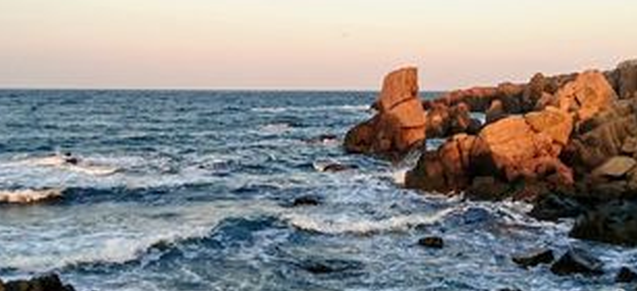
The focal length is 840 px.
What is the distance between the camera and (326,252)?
82.1ft

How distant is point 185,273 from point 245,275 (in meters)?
1.61

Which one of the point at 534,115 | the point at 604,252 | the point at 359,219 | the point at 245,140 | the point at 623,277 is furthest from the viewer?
the point at 245,140

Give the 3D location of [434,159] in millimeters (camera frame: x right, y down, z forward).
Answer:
(5257, 615, 37598)

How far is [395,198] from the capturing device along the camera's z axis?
3517 centimetres

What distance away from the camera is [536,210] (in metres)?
29.5

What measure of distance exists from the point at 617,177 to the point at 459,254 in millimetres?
11415

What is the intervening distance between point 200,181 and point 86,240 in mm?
15701

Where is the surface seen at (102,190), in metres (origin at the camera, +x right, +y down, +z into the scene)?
(-9.81, 2.05, 38.42)

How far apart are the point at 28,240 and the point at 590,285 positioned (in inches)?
683

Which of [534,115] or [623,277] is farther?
[534,115]

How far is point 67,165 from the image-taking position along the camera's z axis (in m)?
49.5

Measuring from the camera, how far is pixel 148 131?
3139 inches

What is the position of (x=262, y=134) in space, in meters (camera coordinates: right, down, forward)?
(-5.11, -1.02, 77.05)

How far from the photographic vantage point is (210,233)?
1088 inches

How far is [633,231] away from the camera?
24350mm

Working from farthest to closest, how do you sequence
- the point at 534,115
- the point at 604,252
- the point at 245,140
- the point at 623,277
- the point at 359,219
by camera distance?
the point at 245,140
the point at 534,115
the point at 359,219
the point at 604,252
the point at 623,277

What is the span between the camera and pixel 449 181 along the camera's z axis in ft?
119

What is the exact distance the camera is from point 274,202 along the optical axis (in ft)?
116

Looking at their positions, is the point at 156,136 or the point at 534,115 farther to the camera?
the point at 156,136

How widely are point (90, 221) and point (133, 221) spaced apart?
1.55 meters

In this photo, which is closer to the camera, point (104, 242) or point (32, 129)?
point (104, 242)

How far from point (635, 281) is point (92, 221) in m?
19.3
